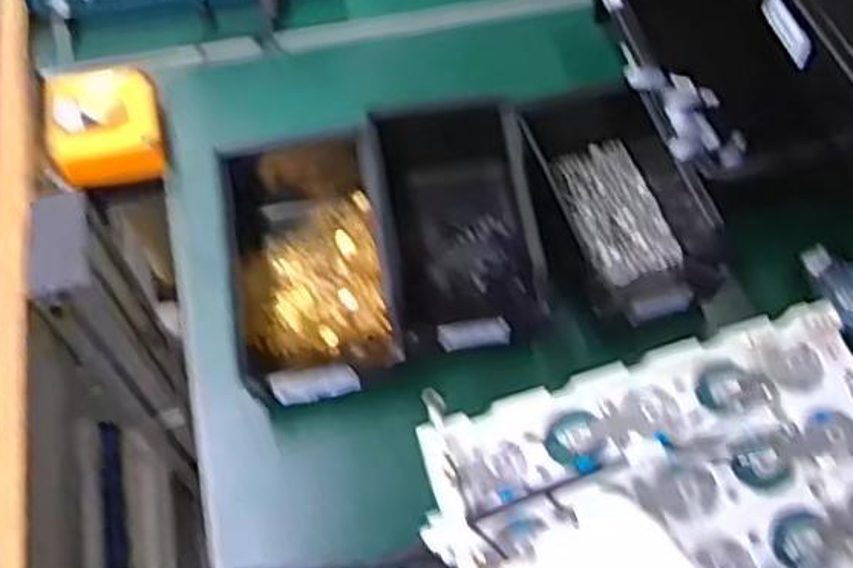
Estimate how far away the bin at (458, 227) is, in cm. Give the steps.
Endpoints: (447, 106), (482, 346)
Physical span ≈ 17.5 cm
Apparent span = sqrt((482 - 447)^2 + (346 - 106)^2) = 243 px
Focal length ≈ 930 px
Depth = focal length * physical span / apparent span = 930 * 17.5 / 243 = 67.0 cm
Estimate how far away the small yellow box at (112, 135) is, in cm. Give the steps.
Endpoints: (43, 129), (164, 129)
Physical span ≈ 9.2 cm
Apparent span = 164 - 43 = 121 px
Depth = focal length * physical span / apparent span = 930 * 9.2 / 121 = 70.7 cm
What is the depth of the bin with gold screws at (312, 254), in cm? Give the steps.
Endpoints: (286, 143), (326, 400)
Physical span ≈ 17.9 cm
Apparent span = sqrt((326 - 286)^2 + (400 - 143)^2) = 260 px
Depth = focal length * physical span / apparent span = 930 * 17.9 / 260 = 64.0 cm
